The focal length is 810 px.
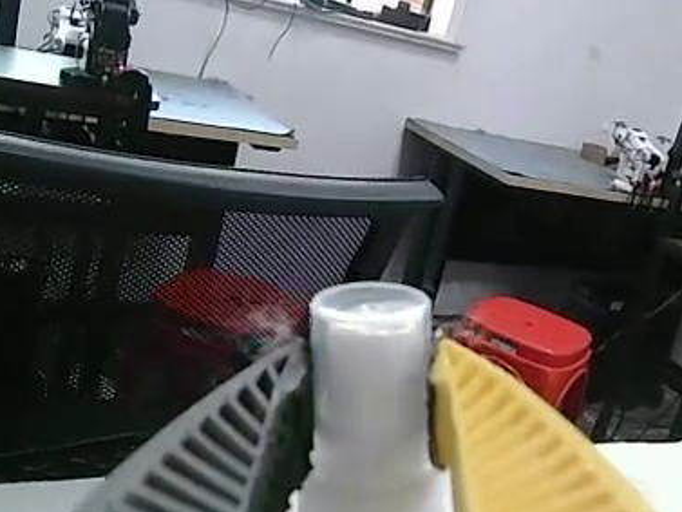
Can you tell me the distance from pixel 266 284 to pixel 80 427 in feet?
0.630

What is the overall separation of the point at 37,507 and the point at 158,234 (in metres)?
0.215

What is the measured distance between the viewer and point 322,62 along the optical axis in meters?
2.401

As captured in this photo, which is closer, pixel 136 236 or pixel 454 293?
pixel 136 236

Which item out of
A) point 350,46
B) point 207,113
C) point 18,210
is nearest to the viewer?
point 18,210

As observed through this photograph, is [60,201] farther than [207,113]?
No

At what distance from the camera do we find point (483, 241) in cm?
248.7

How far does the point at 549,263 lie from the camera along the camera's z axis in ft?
8.523

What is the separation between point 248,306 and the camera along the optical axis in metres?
0.704

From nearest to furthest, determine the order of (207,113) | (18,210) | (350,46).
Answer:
(18,210) < (207,113) < (350,46)

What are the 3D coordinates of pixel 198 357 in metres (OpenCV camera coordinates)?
(-0.120, 0.085, 0.709)

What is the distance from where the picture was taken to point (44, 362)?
68.3cm

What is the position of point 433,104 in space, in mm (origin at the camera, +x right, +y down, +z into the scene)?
(292, -481, 2548)

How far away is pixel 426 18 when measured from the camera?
2504 mm

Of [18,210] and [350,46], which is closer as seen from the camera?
[18,210]

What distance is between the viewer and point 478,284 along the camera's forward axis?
99.75 inches

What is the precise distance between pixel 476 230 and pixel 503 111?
0.444 meters

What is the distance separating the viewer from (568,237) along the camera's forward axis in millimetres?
2589

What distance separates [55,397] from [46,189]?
19.5cm

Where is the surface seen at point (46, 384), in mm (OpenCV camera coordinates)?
(-236, 102, 688)

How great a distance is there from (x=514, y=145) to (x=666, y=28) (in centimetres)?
75.7

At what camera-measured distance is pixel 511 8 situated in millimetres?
2512

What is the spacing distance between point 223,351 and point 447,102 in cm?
198.3
